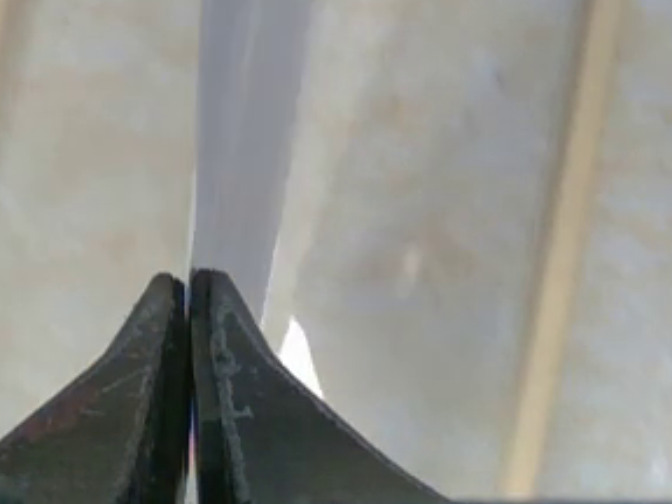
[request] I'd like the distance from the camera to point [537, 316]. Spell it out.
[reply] Fifty-one centimetres.
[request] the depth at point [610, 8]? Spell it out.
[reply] Fifty-one centimetres.
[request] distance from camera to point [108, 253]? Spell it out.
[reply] Fifty-four centimetres.
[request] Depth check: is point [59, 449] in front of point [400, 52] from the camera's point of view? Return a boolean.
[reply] True
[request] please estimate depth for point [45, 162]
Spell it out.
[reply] Fifty-five centimetres.
